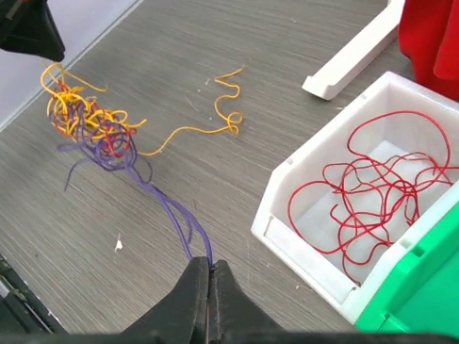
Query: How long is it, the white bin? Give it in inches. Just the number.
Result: 7.3
